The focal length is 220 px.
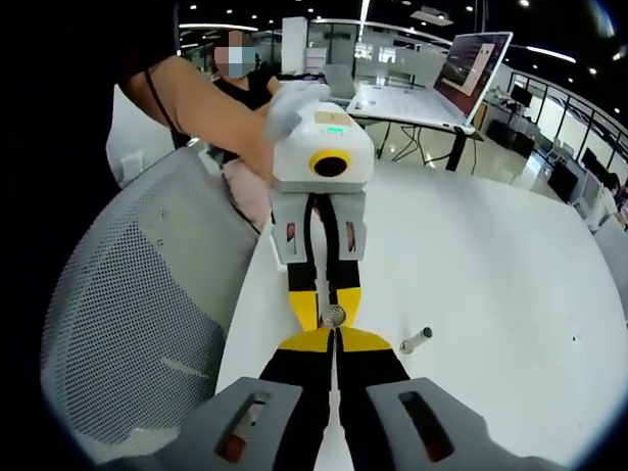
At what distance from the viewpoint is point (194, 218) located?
0.753 feet

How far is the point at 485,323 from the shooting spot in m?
0.203

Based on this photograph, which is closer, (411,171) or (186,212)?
(186,212)

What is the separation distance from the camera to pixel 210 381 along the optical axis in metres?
0.197

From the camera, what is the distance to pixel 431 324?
0.217m

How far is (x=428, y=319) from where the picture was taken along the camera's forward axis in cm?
22.2

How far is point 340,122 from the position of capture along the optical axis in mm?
126

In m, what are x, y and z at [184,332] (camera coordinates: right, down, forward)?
(-0.146, 0.107, 0.191)

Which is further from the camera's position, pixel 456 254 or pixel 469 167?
pixel 469 167

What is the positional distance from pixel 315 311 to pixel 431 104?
515 mm

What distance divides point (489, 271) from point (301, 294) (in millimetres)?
306

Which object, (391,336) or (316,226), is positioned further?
(316,226)

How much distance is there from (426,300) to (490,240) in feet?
0.685

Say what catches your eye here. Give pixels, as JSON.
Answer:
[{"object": "spring", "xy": [331, 318]}]

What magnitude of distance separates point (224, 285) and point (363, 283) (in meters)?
0.179

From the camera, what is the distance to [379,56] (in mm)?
3325

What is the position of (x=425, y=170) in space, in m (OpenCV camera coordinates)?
(0.274, -0.163, 0.469)

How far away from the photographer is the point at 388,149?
2017 mm
